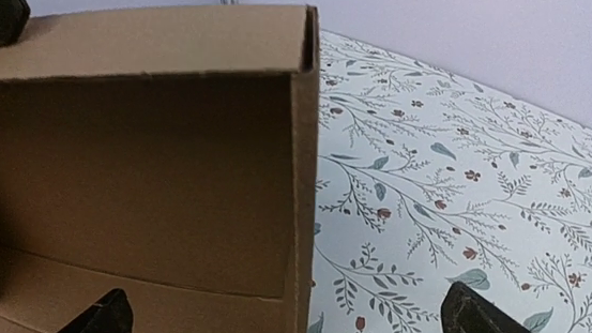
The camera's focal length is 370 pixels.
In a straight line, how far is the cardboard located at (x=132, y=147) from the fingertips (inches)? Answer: The fingertips are 4.3 inches from the cardboard.
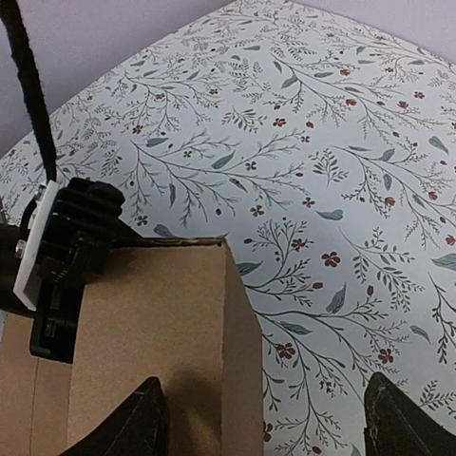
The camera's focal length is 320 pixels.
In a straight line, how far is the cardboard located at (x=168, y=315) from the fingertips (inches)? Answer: The fingertips are 1.6 inches from the cardboard located at (x=168, y=315).
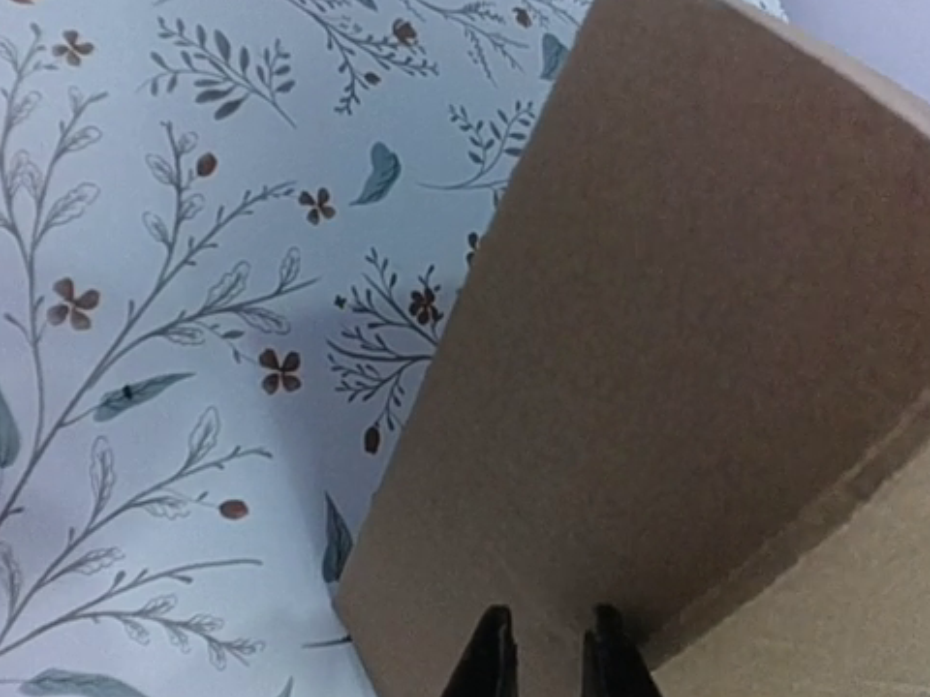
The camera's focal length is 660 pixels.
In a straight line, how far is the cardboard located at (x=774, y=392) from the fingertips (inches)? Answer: The fingertips are 2.1 inches from the cardboard.
